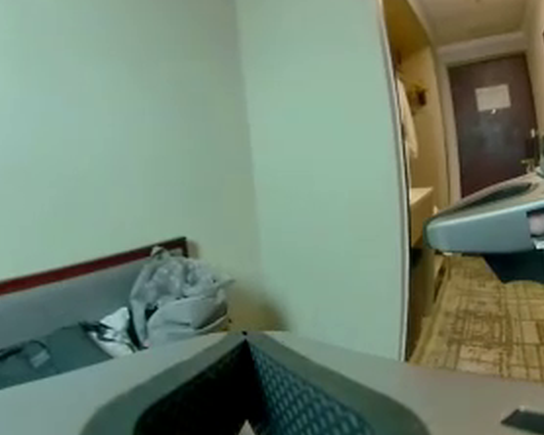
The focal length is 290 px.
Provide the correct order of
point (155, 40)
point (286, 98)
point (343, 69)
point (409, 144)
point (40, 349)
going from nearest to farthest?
point (40, 349)
point (155, 40)
point (343, 69)
point (286, 98)
point (409, 144)

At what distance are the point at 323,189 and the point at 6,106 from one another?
109.9 centimetres

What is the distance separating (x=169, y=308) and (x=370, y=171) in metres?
0.811

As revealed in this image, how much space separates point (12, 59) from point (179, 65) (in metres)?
0.585

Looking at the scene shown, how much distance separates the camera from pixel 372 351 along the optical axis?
1188mm

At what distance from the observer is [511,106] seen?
239.1 cm

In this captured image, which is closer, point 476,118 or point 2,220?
point 2,220

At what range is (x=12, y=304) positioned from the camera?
582mm

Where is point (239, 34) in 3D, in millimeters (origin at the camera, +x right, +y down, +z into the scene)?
(-141, -874, 1255)

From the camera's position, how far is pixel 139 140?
0.895 metres

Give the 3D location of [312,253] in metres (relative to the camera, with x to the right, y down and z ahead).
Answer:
(0.171, 0.155, 1.272)

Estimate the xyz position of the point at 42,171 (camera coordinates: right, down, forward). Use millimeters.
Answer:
(-618, -113, 658)

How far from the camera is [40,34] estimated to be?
59.5 centimetres

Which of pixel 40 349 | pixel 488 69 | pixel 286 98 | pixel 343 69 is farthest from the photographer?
pixel 488 69

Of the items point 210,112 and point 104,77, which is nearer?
point 104,77

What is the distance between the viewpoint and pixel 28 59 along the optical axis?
0.585 metres

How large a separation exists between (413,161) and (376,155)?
1437 mm

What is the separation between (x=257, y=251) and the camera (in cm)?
140.7

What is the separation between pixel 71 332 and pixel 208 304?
355mm

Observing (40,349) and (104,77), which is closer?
(40,349)

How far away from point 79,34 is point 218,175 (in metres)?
0.725

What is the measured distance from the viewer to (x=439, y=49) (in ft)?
8.481

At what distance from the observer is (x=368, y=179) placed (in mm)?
1070
